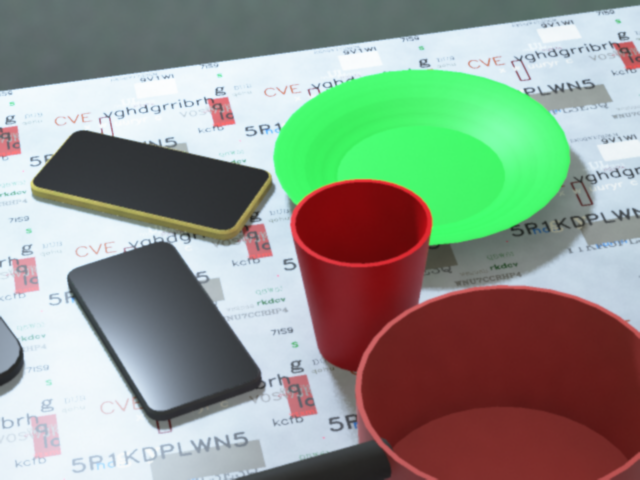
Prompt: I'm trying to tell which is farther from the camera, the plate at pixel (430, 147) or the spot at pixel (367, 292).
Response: the plate at pixel (430, 147)

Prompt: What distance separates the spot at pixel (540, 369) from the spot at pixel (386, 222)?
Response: about 0.14 m

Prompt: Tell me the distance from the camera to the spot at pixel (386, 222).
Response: about 1.24 m

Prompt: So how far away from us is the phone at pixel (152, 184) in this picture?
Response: about 1.38 m

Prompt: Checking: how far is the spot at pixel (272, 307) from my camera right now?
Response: about 1.29 m

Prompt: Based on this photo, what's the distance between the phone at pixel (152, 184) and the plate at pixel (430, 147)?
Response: about 0.20 m

